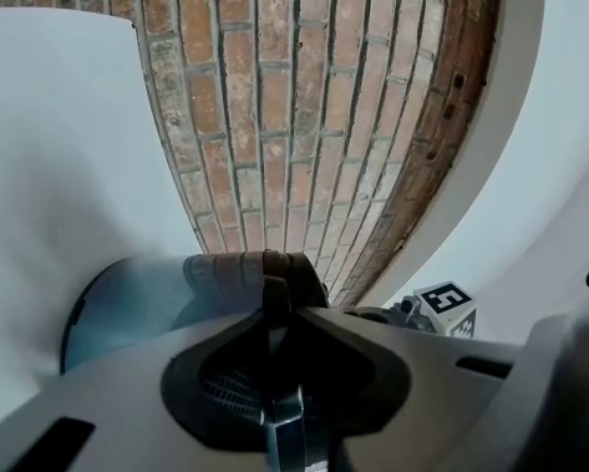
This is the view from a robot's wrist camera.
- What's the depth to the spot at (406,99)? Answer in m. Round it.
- around 0.30 metres
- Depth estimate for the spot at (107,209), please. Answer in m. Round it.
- around 0.16 metres
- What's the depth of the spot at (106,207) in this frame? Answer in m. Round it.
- around 0.16 metres
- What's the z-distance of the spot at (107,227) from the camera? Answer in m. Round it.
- around 0.16 metres
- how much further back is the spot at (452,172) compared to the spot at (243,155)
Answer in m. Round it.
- around 0.07 metres
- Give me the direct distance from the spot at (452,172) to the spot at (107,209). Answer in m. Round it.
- around 0.70 metres
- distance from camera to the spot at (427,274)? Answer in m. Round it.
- around 0.60 metres
